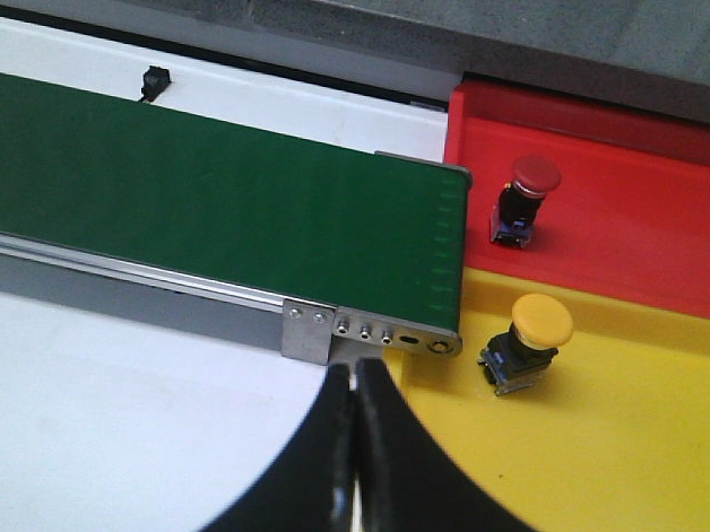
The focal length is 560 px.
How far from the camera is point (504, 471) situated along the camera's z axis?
1.176 feet

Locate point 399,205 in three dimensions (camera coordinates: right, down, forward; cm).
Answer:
(3.2, -4.4, 40.0)

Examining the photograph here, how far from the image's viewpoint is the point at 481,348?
1.364ft

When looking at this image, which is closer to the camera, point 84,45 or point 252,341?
point 252,341

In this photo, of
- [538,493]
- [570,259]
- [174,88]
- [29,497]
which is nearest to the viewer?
[29,497]

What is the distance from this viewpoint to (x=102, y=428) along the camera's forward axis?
0.348 meters

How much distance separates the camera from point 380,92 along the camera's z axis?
60.0 centimetres

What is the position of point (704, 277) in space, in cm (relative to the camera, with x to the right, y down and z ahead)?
(29.8, 0.9, 48.0)

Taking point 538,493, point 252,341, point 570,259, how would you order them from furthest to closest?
point 570,259
point 252,341
point 538,493

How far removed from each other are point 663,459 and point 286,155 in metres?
0.334

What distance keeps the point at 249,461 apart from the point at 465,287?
19.8cm

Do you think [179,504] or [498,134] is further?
[498,134]

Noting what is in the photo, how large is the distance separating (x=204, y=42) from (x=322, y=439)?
60.3 cm

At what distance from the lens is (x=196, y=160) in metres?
0.403

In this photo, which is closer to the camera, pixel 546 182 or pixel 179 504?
pixel 179 504

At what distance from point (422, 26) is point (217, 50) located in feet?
0.749

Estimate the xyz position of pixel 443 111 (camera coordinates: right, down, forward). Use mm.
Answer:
(96, -167, 599)

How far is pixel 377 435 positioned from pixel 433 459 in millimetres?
11

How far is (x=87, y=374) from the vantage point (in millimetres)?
369

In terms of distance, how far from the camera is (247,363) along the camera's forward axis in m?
0.388

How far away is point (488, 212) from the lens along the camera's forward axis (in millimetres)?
503

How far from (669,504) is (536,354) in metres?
0.126

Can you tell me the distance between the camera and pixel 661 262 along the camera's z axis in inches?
19.14
